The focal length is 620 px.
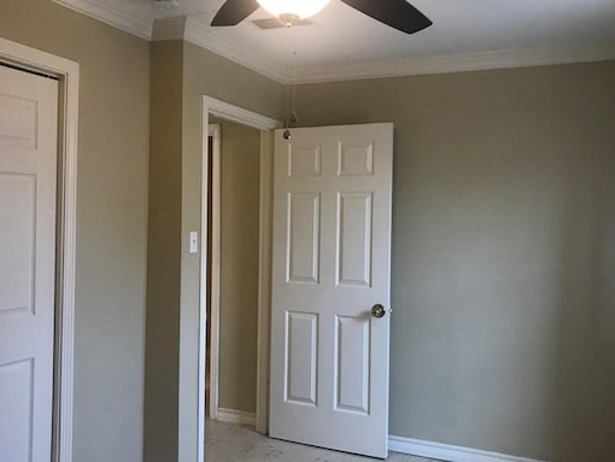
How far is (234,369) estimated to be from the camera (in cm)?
427

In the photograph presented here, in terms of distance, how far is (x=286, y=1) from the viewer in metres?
1.65

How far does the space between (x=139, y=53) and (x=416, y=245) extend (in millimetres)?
1893

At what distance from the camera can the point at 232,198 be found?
4247 mm

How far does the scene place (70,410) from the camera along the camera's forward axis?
8.95ft

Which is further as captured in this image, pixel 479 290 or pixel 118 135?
pixel 479 290

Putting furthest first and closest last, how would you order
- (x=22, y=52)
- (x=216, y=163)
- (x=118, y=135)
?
1. (x=216, y=163)
2. (x=118, y=135)
3. (x=22, y=52)

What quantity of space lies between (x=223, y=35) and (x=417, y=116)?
1.24 m

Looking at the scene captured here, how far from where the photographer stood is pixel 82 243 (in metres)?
2.76

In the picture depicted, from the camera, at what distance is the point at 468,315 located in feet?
11.8

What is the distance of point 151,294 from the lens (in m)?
3.15

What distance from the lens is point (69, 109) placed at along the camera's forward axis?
8.77 ft

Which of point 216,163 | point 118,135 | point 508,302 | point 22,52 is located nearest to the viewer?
point 22,52

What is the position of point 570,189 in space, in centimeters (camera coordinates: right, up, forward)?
(143, 22, 336)

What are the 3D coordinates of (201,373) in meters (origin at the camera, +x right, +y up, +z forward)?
(-0.56, -0.76, 3.28)

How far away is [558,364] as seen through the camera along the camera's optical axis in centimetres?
340

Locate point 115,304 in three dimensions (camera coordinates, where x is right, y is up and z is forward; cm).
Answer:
(-93, -35, 297)

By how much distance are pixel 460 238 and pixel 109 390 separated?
2080 millimetres

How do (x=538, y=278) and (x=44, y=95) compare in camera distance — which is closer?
(x=44, y=95)

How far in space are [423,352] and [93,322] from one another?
192 cm

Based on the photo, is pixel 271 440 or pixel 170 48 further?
pixel 271 440

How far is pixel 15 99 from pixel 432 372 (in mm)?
2655

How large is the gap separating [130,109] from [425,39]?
156cm
